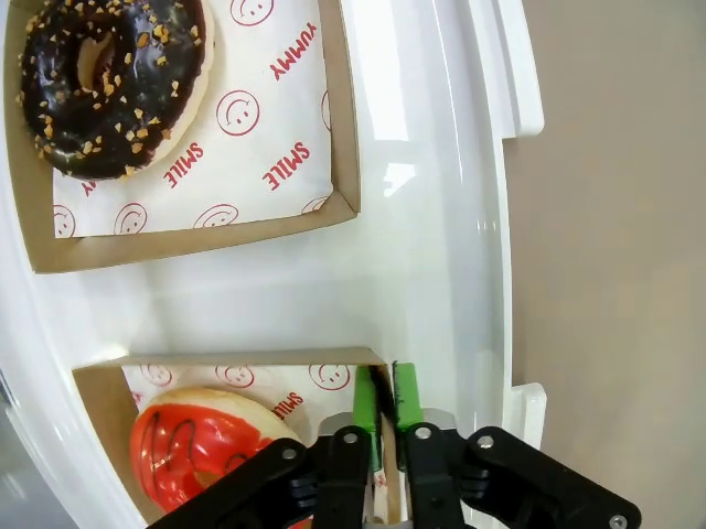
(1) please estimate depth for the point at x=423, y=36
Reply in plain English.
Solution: About 125 mm.
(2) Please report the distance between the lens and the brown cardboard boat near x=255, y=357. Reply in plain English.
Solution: Estimated at 161 mm.
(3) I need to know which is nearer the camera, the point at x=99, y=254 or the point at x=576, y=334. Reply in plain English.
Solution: That would be the point at x=99, y=254.
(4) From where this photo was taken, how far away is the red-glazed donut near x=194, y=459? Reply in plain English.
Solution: The camera is 149 mm from the red-glazed donut near x=194, y=459.
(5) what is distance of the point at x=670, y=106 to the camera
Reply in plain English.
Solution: Looks like 132 mm.
